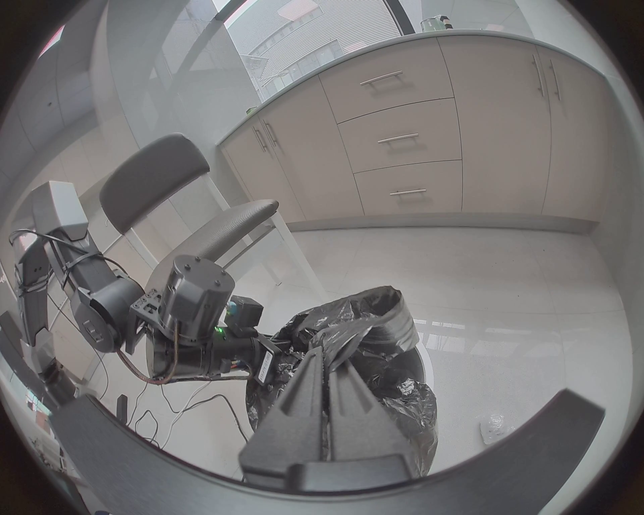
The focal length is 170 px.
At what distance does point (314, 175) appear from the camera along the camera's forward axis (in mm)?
817

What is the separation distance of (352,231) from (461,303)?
2.232 feet

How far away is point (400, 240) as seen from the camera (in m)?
0.790

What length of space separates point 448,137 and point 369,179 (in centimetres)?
36.4

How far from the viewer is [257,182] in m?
1.009

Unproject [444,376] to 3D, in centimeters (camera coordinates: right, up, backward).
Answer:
(31.3, -30.2, -33.0)

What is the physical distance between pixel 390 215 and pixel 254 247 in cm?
70.3

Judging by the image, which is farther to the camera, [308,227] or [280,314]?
[308,227]

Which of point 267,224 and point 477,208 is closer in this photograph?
point 267,224

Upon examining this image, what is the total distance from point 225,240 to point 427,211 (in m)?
0.773

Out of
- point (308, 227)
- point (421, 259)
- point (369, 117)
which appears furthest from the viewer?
point (308, 227)

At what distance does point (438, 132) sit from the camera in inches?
17.84

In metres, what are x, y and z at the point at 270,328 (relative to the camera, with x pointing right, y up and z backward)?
(-0.214, -0.291, -0.669)

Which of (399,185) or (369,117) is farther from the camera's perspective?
(399,185)

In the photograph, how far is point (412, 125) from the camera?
483 millimetres

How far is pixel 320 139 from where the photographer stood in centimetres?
67.3

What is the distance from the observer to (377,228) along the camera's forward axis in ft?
3.074

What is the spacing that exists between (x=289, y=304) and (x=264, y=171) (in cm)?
76.0

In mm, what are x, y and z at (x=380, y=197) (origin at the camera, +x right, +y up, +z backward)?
(268, 274, -751)

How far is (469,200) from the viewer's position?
55.3 centimetres

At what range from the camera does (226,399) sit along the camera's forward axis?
456 mm

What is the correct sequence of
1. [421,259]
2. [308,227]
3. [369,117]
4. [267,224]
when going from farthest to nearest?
[308,227] → [421,259] → [369,117] → [267,224]

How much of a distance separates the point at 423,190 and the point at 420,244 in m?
0.236
